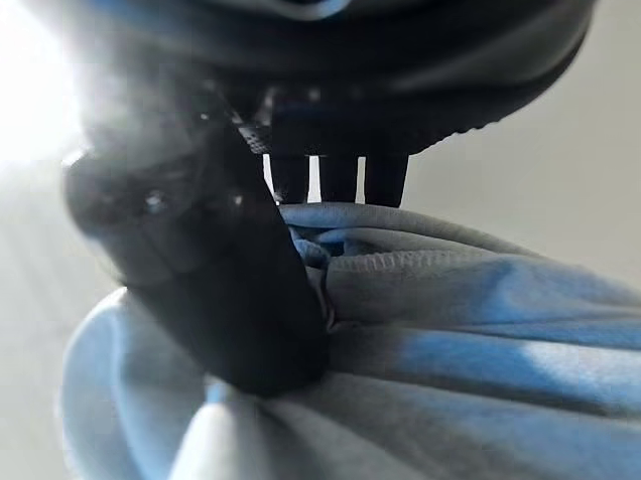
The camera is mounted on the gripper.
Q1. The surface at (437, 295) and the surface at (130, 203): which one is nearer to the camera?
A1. The surface at (130, 203).

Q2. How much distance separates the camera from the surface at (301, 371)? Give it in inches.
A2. Approx. 2.5 in.

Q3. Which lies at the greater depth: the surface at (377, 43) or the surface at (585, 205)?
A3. The surface at (585, 205).

